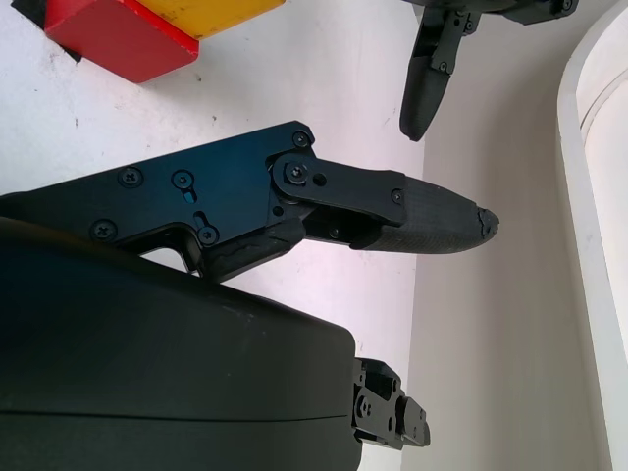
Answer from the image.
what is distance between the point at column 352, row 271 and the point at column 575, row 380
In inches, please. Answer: 19.9 in
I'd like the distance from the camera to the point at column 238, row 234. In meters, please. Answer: Maybe 0.083 m.
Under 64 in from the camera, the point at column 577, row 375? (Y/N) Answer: Y
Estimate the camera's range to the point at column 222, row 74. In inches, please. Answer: Roughly 10.5 in.
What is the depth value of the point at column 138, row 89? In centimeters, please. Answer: Somewhere near 20.9 cm.
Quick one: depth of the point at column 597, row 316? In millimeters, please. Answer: Its depth is about 548 mm.
